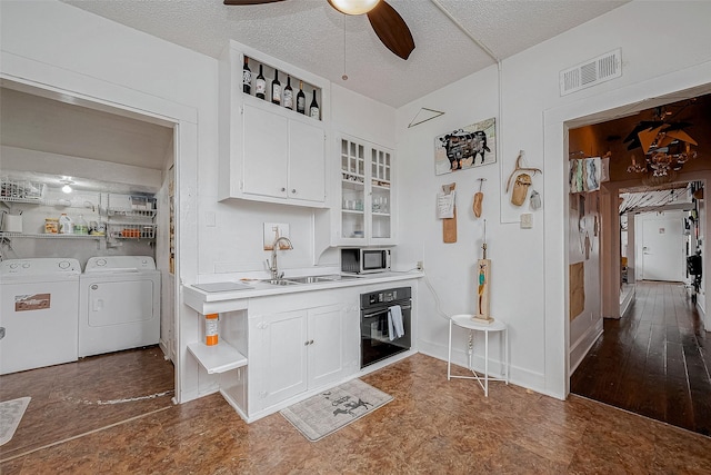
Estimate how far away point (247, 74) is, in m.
2.416
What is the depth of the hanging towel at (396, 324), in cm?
295.9
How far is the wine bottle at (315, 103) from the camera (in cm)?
286.3
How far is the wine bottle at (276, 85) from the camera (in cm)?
257.4
